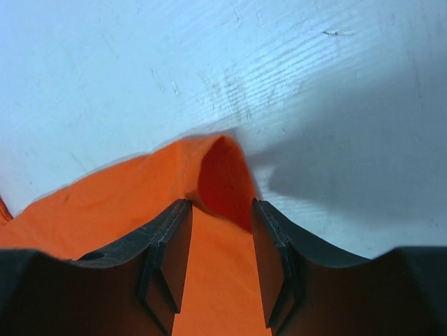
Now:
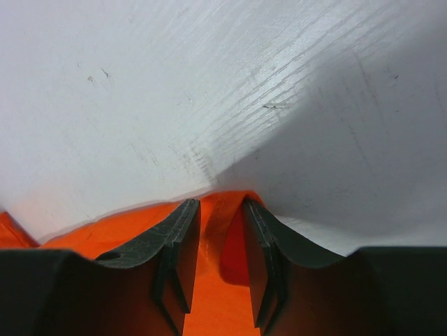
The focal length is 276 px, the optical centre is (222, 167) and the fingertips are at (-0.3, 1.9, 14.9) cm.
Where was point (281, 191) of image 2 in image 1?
[316, 131]
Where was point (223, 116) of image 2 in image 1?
[273, 41]
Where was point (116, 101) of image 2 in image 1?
[147, 15]
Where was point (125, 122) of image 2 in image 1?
[151, 42]
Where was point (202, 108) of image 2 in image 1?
[250, 30]
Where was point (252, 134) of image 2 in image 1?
[301, 64]
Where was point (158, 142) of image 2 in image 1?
[186, 68]
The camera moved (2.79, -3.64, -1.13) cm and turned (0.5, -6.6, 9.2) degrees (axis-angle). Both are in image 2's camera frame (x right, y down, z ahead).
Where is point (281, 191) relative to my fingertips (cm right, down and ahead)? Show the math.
Match in image 1: (316, 131)
Lens distortion: small
With the camera's turn undone = (316, 131) rotated by (-0.5, 6.6, -9.2) degrees = (346, 114)
Disparity in y = 114 - 191 = -77 px
Pixels from centre = 114 - 167 = -53 px
Depth = (focal length * move down - pixels from centre * move ahead) / disparity = (276 * (-3.64) - (-53) * (-1.13)) / (-77) = (-1004.64 - 59.89) / (-77) = -1064.53 / (-77) = 13.8 cm
Right of the camera = (x - centre x) * depth / focal length = (281 - 222) * 13.8 / 276 = 3.0 cm
Down from the camera = (y - centre y) * depth / focal length = (191 - 167) * 13.8 / 276 = 1.2 cm
Offset = (right, down, depth) - fingertips = (3.0, 1.2, 13.8) - (-0.3, 1.9, 14.9) = (3.3, -0.7, -1.1) cm
Between the fingers? maybe
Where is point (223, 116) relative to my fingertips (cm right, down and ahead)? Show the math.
Match in image 1: (273, 41)
Lens distortion: small
With the camera's turn undone = (273, 41) rotated by (-0.5, 6.6, -9.2) degrees = (285, 32)
Disparity in y = 32 - 116 = -84 px
Pixels from centre = 32 - 167 = -135 px
Depth = (focal length * move down - pixels from centre * move ahead) / disparity = (276 * (-3.64) - (-135) * (-1.13)) / (-84) = (-1004.64 - 152.55) / (-84) = -1157.19 / (-84) = 13.8 cm
Right of the camera = (x - centre x) * depth / focal length = (223 - 222) * 13.8 / 276 = 0.1 cm
Down from the camera = (y - centre y) * depth / focal length = (116 - 167) * 13.8 / 276 = -2.6 cm
Offset = (right, down, depth) - fingertips = (0.1, -2.6, 13.8) - (-0.3, 1.9, 14.9) = (0.4, -4.5, -1.1) cm
Between the fingers? no
